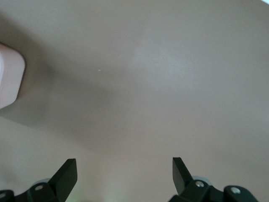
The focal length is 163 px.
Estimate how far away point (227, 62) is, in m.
0.54
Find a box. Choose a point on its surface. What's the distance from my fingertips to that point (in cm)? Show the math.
Where the fingertips would meet: pixel (124, 161), depth ≈ 16.4 cm
Box: pixel (8, 80), depth ≈ 47.0 cm
Ahead = object depth - fingertip depth = 47.0 - 16.4 = 30.6 cm
Right of the fingertips ≈ -36.0 cm
Down from the fingertips ≈ -12.2 cm
Total distance = sqrt(ahead^2 + right^2 + down^2) = sqrt(30.6^2 + (-36.0)^2 + (-12.2)^2) = 48.8 cm
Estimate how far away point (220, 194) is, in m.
0.10
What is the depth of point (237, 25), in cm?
51.4
